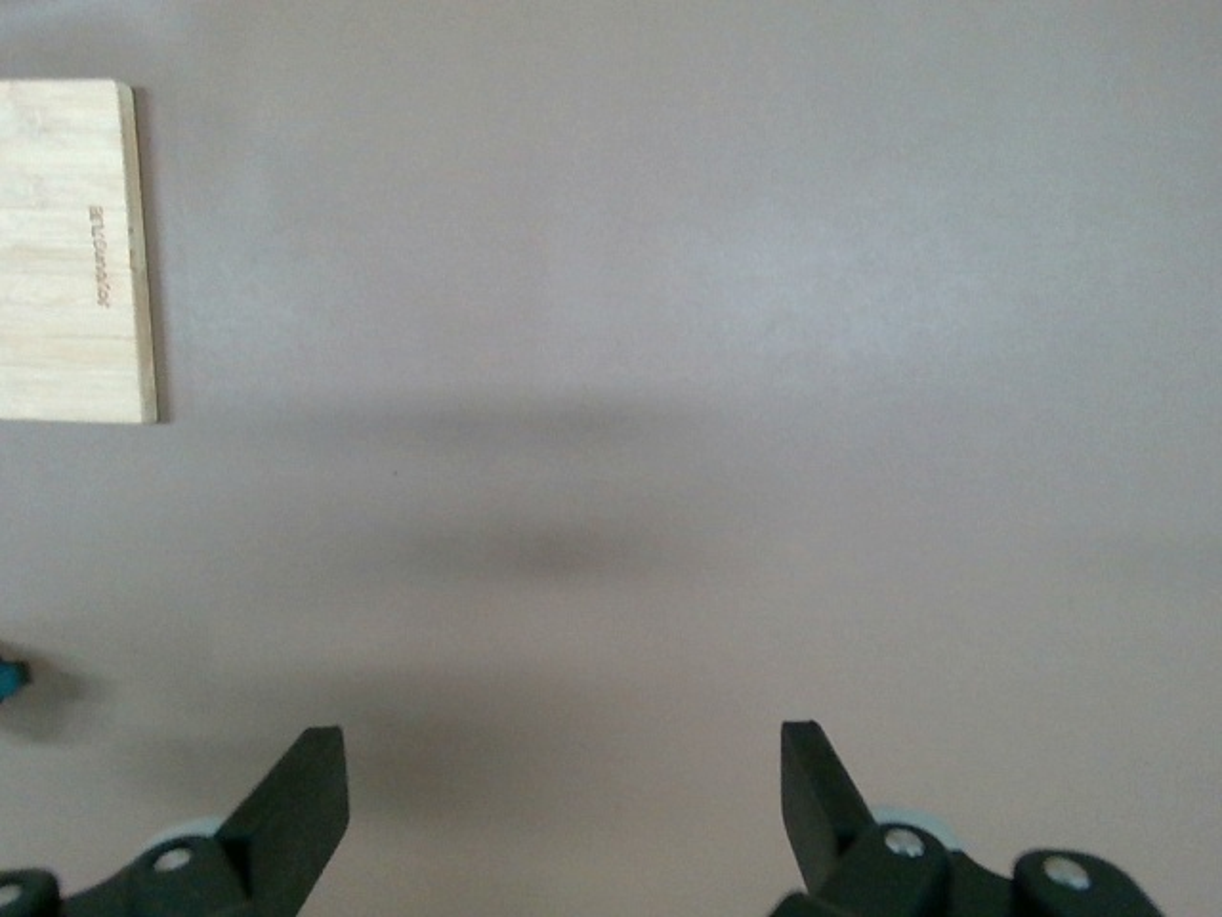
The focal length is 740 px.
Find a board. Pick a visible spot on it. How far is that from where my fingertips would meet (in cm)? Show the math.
Where the fingertips would meet: at (566, 730), depth ≈ 16.4 cm
Board: at (73, 276), depth ≈ 52.1 cm
Forward = object depth − fingertip depth = 52.1 − 16.4 = 35.7 cm
Right of the fingertips ≈ -37.5 cm
Down from the fingertips ≈ -19.2 cm
Straight-line distance = √(forward² + right² + down²) = √(35.7² + (-37.5)² + (-19.2)²) = 55.2 cm
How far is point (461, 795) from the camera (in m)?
0.570
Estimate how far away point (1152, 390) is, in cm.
46.3
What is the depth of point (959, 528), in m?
0.492
